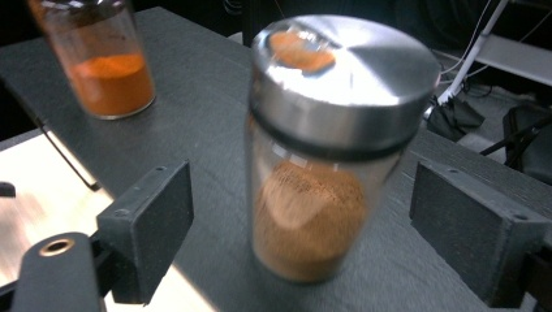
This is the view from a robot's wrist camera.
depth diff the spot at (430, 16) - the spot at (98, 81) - 1.71 meters.
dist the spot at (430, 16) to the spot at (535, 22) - 0.58 meters.
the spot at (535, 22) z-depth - 1.70 meters.
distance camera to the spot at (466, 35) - 1.91 meters.
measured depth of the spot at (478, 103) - 2.33 meters.
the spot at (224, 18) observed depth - 1.49 meters.
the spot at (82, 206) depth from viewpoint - 0.41 meters.
